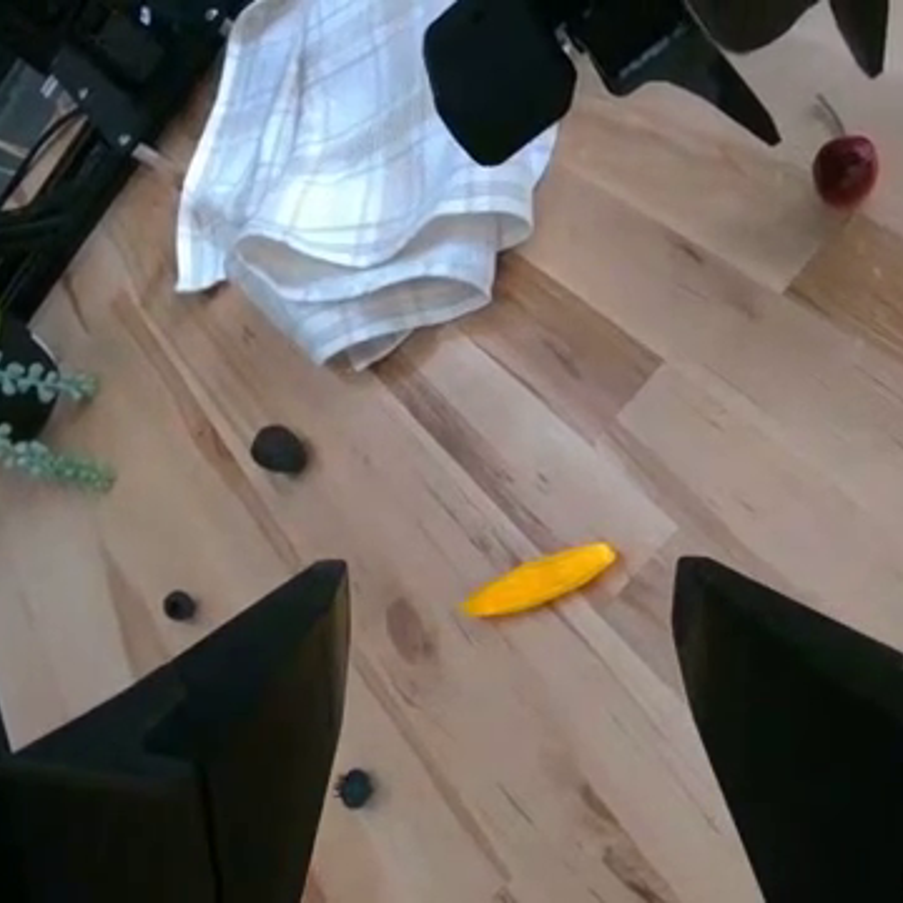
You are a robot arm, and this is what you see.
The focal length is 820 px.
<question>The gripper tips — how far from the cherry at pixel (x=844, y=161)?
[1] 78cm
[2] 24cm
[3] 14cm
[4] 44cm</question>
<answer>2</answer>
